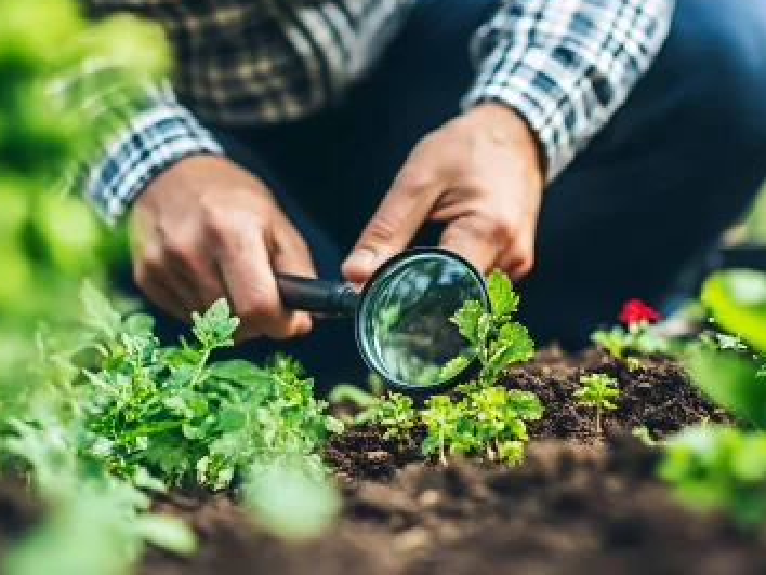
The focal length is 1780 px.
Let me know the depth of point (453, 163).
Close to 124.2cm.
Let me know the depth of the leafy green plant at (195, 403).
Close to 99.1cm.
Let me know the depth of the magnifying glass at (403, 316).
Close to 114.7cm.
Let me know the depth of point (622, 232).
Close to 158.2cm.
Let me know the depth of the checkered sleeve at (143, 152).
Close to 132.3cm.
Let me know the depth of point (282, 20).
Close to 147.3cm.
